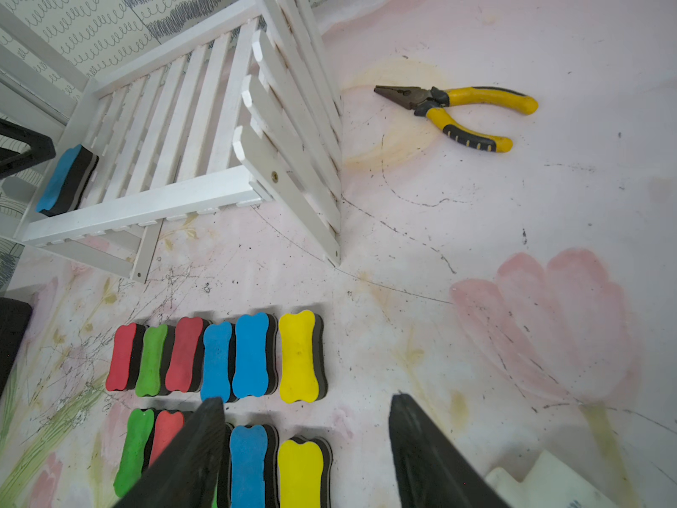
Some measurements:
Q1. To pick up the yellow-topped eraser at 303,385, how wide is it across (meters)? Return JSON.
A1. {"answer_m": 0.035}

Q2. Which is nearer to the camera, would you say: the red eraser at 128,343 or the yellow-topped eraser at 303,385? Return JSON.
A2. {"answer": "yellow-topped eraser"}

